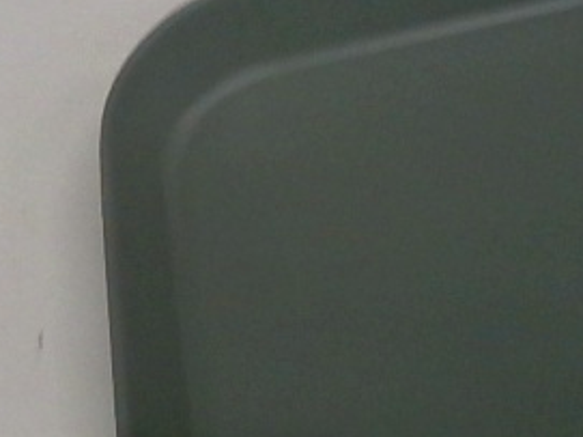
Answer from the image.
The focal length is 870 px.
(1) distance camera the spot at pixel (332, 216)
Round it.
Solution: 6 in.
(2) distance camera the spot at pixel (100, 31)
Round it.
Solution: 8 in.
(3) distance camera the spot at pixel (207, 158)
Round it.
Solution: 7 in.
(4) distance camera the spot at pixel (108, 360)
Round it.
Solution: 6 in.
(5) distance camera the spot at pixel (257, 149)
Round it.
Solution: 7 in.
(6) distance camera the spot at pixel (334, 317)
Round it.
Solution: 6 in.
